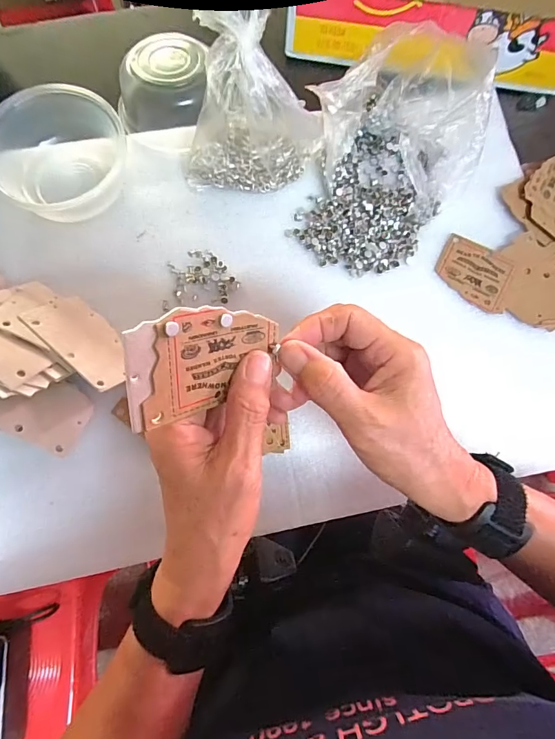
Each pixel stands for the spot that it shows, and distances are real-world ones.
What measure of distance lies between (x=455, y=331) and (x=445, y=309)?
2.2 centimetres

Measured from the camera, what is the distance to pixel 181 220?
368 mm

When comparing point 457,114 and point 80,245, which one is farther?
point 80,245

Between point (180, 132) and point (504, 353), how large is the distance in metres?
0.36

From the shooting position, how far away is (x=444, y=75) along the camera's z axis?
34.1 centimetres

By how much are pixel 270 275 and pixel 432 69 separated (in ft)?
0.72

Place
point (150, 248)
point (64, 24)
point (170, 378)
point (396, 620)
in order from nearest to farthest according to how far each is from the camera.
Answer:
point (170, 378) → point (396, 620) → point (150, 248) → point (64, 24)

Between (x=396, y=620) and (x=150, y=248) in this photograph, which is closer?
(x=396, y=620)

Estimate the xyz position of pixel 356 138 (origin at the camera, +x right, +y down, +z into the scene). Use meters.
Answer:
(0.075, -0.221, 0.391)

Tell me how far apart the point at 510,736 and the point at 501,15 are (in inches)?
20.70

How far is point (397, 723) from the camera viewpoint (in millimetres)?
203

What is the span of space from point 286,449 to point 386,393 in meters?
0.12

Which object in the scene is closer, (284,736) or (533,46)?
(284,736)

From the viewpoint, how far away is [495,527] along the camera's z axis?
0.23 m

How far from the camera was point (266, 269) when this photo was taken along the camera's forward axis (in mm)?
361

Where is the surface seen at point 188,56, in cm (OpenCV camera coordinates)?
(-7.8, -27.5, 35.9)

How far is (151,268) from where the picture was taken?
357mm

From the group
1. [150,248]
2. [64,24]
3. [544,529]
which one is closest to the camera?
[544,529]

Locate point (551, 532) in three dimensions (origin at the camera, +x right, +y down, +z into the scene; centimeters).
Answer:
(15.9, 9.5, 23.7)

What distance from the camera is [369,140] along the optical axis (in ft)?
1.28

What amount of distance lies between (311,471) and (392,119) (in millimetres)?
325

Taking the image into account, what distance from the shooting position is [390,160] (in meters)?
0.39

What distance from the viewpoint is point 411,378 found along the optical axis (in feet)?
0.71
